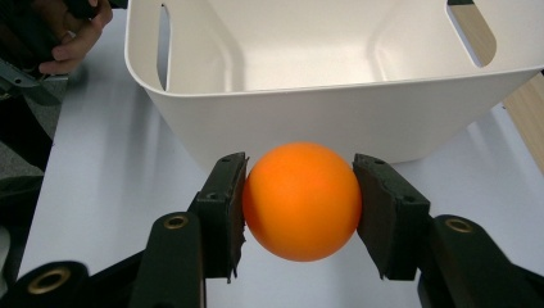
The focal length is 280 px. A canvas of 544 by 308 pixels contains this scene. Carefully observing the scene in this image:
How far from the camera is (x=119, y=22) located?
36.9 cm

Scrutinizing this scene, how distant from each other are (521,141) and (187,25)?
373mm

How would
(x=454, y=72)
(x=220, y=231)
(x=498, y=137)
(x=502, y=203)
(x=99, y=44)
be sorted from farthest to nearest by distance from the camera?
(x=99, y=44) > (x=498, y=137) > (x=502, y=203) > (x=454, y=72) > (x=220, y=231)

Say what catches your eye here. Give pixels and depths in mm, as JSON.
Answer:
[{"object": "orange ball", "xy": [300, 202], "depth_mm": 67}, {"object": "bin", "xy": [321, 77], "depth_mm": 330}]

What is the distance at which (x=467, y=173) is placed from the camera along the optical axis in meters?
0.286

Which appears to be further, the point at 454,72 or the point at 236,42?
the point at 236,42

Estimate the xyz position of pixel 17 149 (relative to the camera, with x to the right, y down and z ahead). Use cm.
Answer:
(-39.7, -0.7, 43.2)

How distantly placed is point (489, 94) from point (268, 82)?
212mm

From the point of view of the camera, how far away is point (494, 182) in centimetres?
28.1

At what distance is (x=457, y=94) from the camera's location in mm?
164

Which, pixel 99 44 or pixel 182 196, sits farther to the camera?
pixel 99 44

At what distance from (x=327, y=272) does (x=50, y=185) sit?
28.0 centimetres

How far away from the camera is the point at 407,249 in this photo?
0.070m

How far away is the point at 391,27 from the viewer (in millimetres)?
318

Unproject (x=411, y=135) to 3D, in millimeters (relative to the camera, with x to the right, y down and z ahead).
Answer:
(109, -14, 217)

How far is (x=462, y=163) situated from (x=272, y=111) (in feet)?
0.790

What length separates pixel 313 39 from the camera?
0.334 meters

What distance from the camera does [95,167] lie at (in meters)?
0.283
